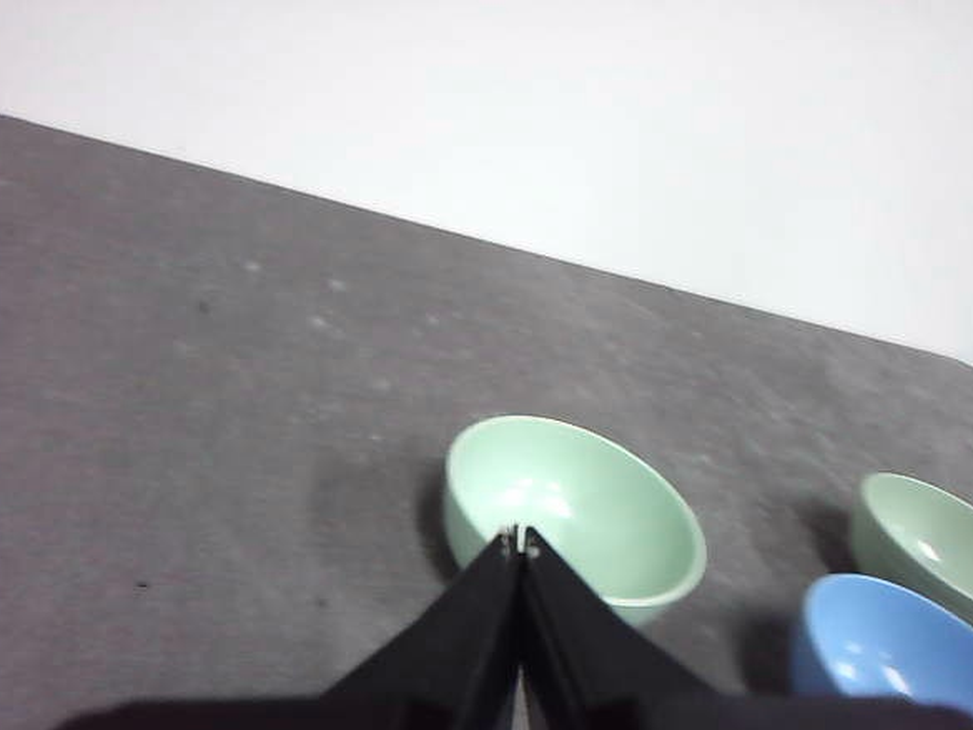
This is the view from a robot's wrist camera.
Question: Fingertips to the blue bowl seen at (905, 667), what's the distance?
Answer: 38.0 cm

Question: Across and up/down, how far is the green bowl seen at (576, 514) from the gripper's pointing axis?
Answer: Right by 3.4 cm, down by 14.3 cm

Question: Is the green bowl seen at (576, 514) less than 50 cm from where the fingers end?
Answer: Yep

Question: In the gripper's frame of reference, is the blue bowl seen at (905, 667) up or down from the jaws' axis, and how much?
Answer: Down by 21.5 cm

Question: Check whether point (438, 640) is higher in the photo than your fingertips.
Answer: Nope

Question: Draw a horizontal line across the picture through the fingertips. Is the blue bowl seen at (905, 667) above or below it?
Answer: Below

